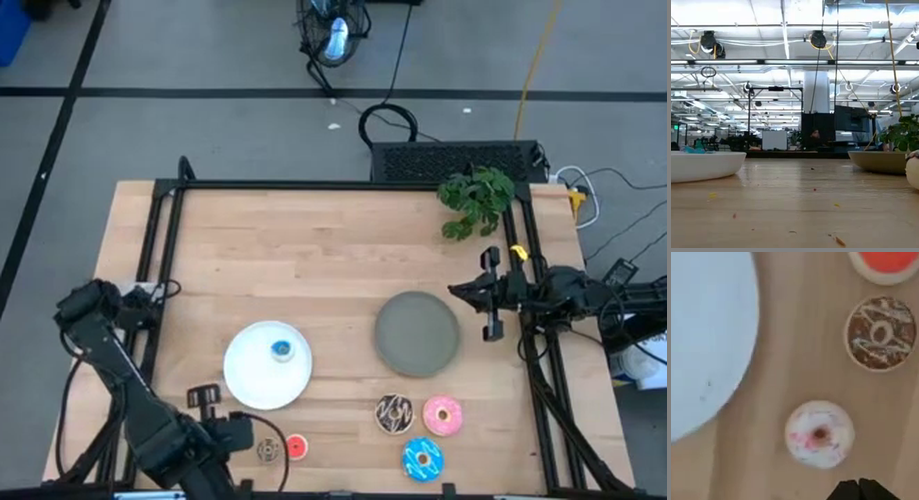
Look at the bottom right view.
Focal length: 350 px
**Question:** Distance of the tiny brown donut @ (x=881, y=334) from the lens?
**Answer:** 232 millimeters

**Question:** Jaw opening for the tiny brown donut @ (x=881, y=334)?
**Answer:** 47 millimeters

